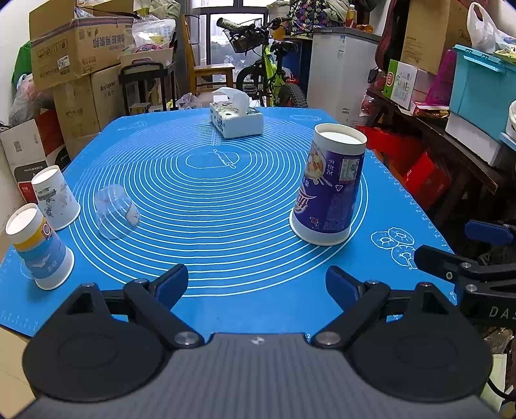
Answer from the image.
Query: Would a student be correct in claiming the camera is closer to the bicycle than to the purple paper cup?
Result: No
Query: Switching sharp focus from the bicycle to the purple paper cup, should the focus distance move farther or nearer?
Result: Nearer
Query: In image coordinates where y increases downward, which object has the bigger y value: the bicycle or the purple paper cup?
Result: The purple paper cup
